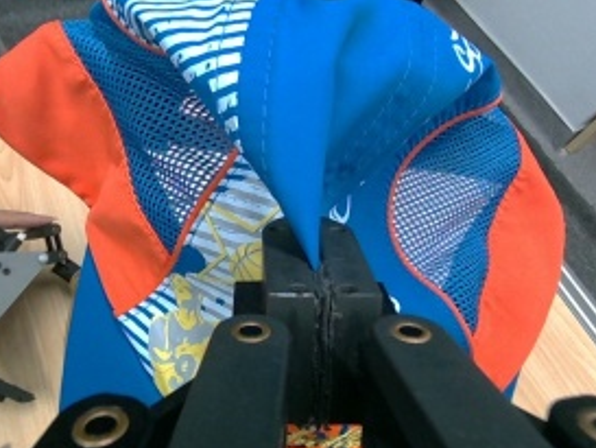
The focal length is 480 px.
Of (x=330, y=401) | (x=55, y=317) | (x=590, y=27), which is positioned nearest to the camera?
(x=330, y=401)

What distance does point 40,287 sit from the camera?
0.404 metres

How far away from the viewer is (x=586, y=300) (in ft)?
4.097

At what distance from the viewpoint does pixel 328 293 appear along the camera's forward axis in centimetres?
8.3

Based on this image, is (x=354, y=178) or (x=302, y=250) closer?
(x=302, y=250)

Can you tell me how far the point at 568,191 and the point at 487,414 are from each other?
1.570 metres

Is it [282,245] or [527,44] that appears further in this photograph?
[527,44]

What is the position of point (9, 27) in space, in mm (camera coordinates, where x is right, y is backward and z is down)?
(-844, -1324, -577)

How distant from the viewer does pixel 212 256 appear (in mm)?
135

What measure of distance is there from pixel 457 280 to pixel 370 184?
0.133ft

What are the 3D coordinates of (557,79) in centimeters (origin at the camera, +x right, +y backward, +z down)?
(75.3, -143.3, -42.0)

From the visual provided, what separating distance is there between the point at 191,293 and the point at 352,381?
0.069 meters

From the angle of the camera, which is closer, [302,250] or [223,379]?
[223,379]

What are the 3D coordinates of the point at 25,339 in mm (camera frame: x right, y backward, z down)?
(-229, -381, 97)

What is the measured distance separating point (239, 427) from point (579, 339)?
53.5 centimetres

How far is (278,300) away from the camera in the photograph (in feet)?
0.264

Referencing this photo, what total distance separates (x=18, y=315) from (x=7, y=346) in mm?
26

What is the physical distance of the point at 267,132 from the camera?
0.095 metres

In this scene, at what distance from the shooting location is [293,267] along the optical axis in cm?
9.0

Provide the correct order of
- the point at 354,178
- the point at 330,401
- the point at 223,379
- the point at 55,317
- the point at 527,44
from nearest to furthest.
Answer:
1. the point at 223,379
2. the point at 330,401
3. the point at 354,178
4. the point at 55,317
5. the point at 527,44

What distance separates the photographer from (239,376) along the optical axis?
0.061m

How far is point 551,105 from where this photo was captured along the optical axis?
1470 mm

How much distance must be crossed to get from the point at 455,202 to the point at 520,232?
1.01 inches
